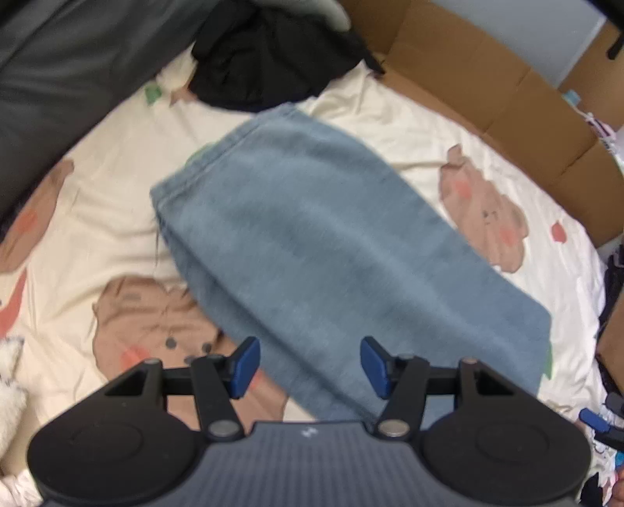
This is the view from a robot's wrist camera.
Prompt: How much more distant than the folded light-blue denim garment located at (323, 242) is the black garment located at (269, 58)? Answer in millimetres.
Response: approx. 69 millimeters

Prompt: How much more distant than the surface at (103, 454) is the surface at (335, 316)? Answer in millimetres.
Response: approx. 219 millimeters

Prompt: How much more distant than the cream bedsheet located at (97, 218) is the surface at (325, 30)? Answer in millimetres.
Response: approx. 78 millimeters

Prompt: How much more distant than the surface at (221, 226) is the surface at (397, 227)? Answer in millimetres.
Response: approx. 64 millimeters

Prompt: Determine whether the surface at (471, 77) is positioned at a distance of less than 990 millimeters from the camera.
Response: yes

